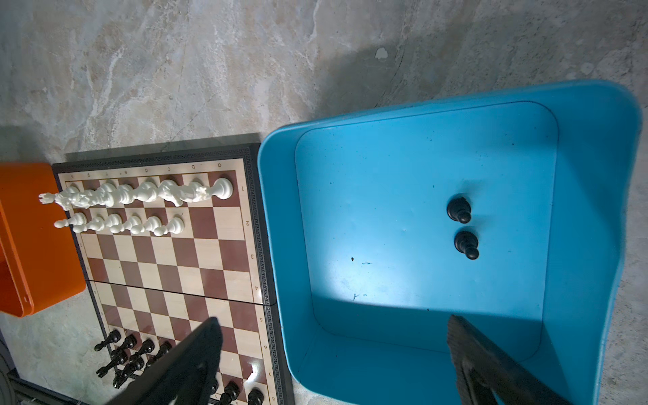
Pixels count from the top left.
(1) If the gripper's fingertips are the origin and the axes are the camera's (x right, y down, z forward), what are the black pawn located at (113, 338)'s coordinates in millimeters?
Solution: -295, 125, 213
